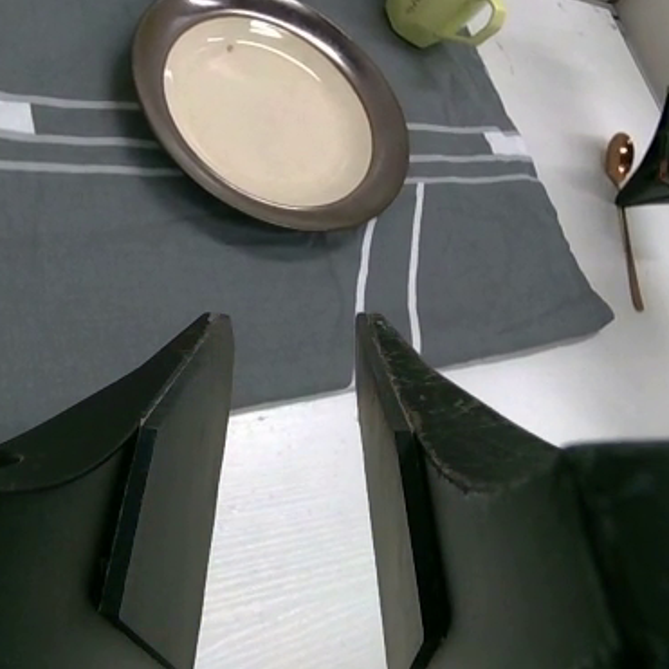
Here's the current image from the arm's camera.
How far is the plate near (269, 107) laterally from where the fingertips are, in m? left: 0.029 m
How much farther forward along the tool axis is the plate than the fingertips, in m? approx. 0.337 m
